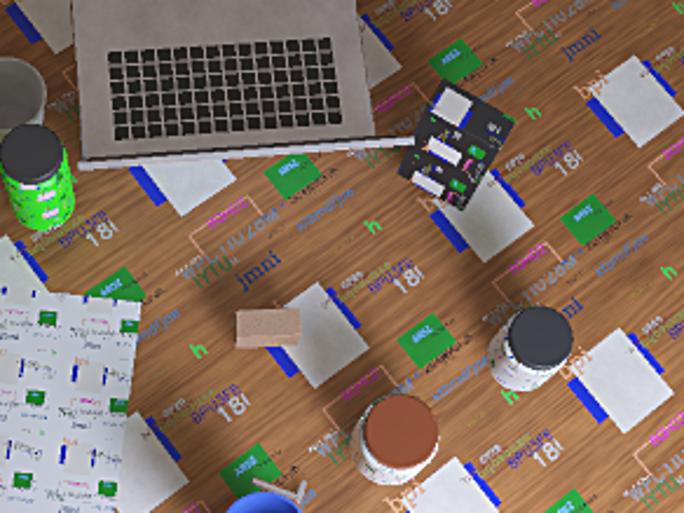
Q1. What distance is the cup @ (3, 97) from the camera at?
(A) 1.55 m
(B) 0.93 m
A1. A

Q2. Give the 3D distance separating the jar @ (530, 347) and the cup @ (3, 97).
(A) 0.32 m
(B) 0.65 m
(C) 1.34 m
A2. B

Q3. Guess how far the jar @ (530, 347) is from the lens.
(A) 1.44 m
(B) 0.81 m
A3. A

Q4. Tell me if the box @ (455, 144) is nearer to the camera than 4 m.
(A) No
(B) Yes
A4. B

Q5. Measure the surface at (535, 289) to the box @ (455, 144), straight line.
(A) 0.44 m
(B) 0.22 m
A5. B

Q6. What's the camera's distance to the surface at (111, 469)?
(A) 2.36 m
(B) 1.45 m
(C) 0.89 m
A6. B

Q7. Tell me if the surface at (127, 317) is beyond 0.7 m from the camera.
(A) Yes
(B) No
A7. A

